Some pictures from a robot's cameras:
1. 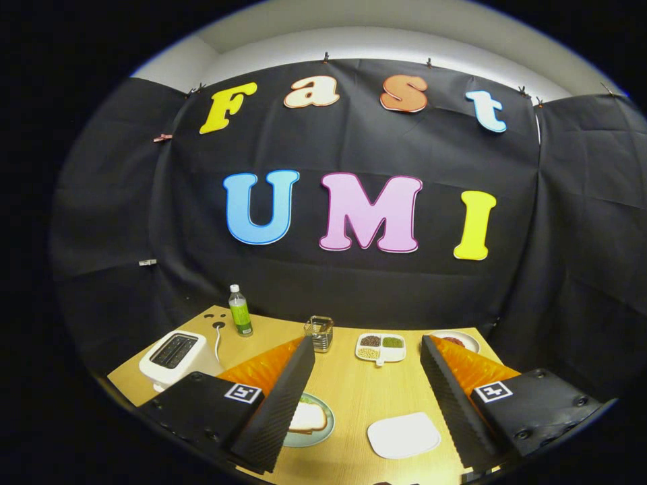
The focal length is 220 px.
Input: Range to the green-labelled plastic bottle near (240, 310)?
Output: Around 27.4 inches.
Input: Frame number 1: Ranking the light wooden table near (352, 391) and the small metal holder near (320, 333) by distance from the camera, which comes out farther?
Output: The small metal holder.
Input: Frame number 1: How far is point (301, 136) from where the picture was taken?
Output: Around 31.2 inches.
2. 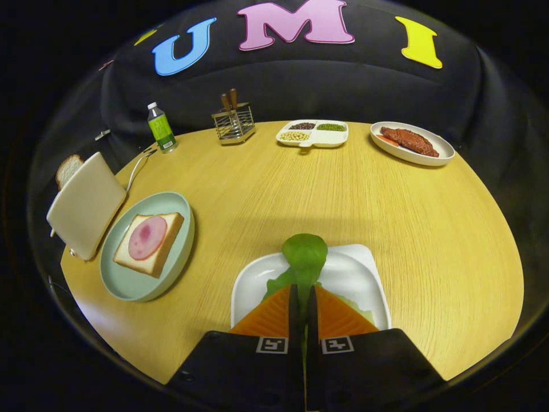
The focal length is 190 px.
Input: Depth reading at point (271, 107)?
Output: Around 21.7 inches.
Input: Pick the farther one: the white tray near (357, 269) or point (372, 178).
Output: Point (372, 178).
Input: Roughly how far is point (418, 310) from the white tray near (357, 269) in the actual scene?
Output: Around 3.2 inches.
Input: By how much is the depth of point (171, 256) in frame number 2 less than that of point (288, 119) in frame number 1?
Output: 22.9 inches.
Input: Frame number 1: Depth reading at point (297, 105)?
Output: Around 30.9 inches.
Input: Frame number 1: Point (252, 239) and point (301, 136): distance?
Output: Around 20.0 inches.
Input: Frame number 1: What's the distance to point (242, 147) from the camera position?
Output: Around 33.3 inches.
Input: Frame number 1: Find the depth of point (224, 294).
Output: Around 37.6 inches.
